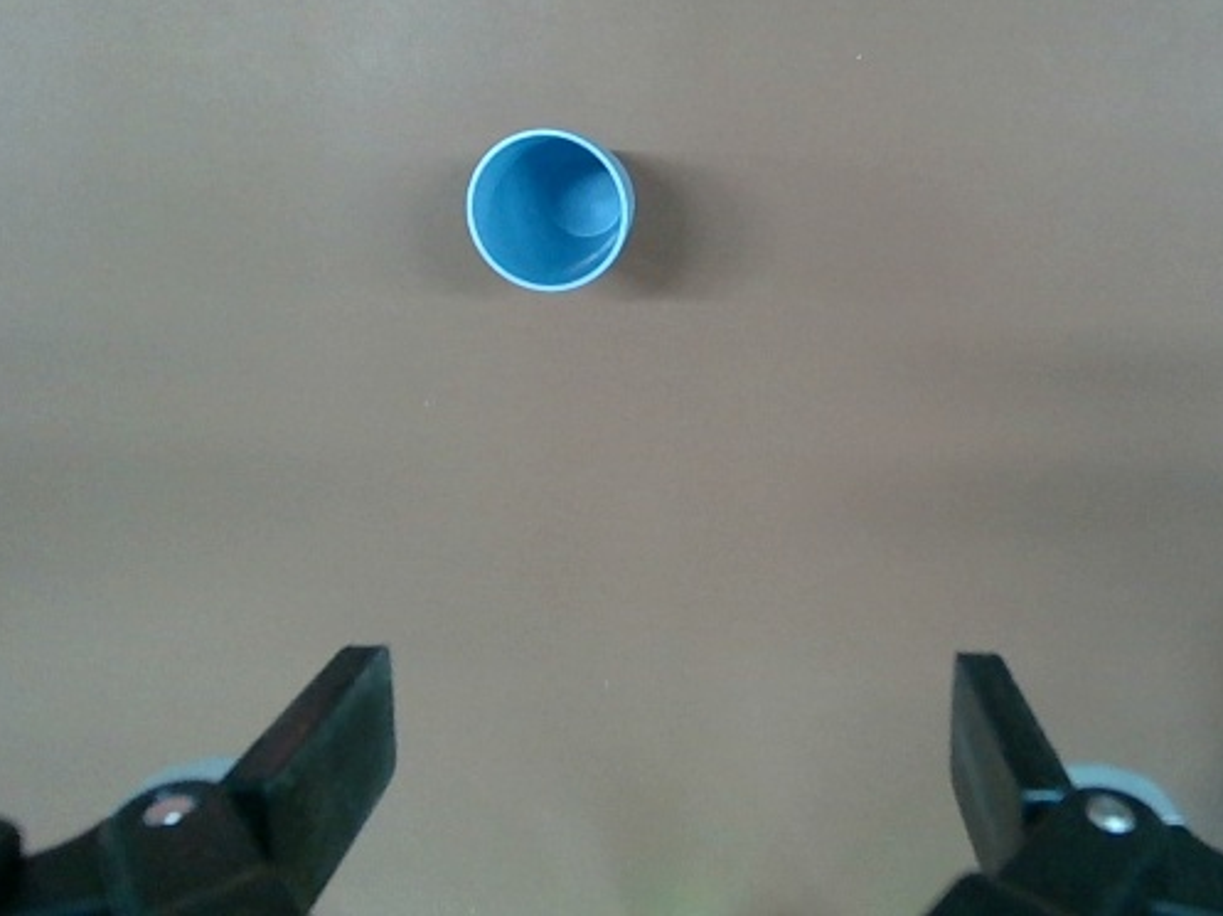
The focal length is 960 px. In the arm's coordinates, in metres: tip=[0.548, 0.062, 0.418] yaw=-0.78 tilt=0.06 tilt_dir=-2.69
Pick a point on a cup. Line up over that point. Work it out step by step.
Cup: at (549, 208)
Spot straight below the gripper: (734, 304)
Gap right in the image ≈ -0.109 m
Gap up in the image ≈ 0.060 m
Image right, in the arm's axes = (cos(yaw), sin(yaw)) = (cos(-0.78), sin(-0.78)) = (0.711, -0.703)
Image up, in the arm's axes = (-sin(yaw), cos(yaw)) = (0.703, 0.711)
Move = gap right × image right + gap up × image up = -0.109 × (0.711, -0.703) + 0.060 × (0.703, 0.711) = (-0.035, 0.119) m
New position = tip + move = (0.548, 0.062) + (-0.035, 0.119) = (0.513, 0.181) m
Length of the move = √((-0.035)² + 0.119²) = 0.124 m
Lined up to begin with (within 0.02 m)? 0.124 ≥ 0.02, so no
